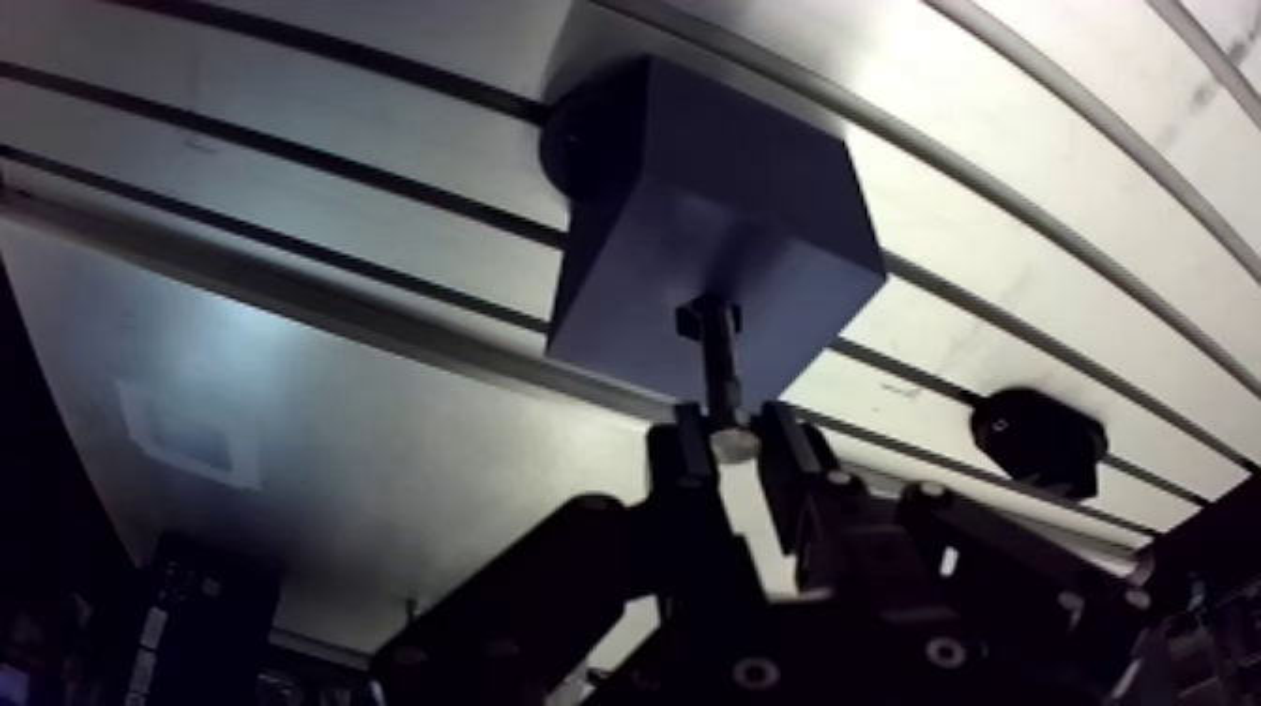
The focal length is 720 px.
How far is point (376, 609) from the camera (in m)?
0.581
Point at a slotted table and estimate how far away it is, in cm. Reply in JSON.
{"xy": [338, 404], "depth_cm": 35.1}
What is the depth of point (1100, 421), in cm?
33.1
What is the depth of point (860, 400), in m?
0.333
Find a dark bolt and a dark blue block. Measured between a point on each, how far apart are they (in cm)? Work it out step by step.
Dark bolt: at (715, 361), depth ≈ 18.8 cm
Dark blue block: at (723, 214), depth ≈ 17.5 cm
Gap across the image ≈ 3.6 cm
Depth gap = 18.8 - 17.5 = 1.3 cm
Distance = √(gap across the image² + depth gap²) = √(3.6² + 1.3²) = 3.8 cm
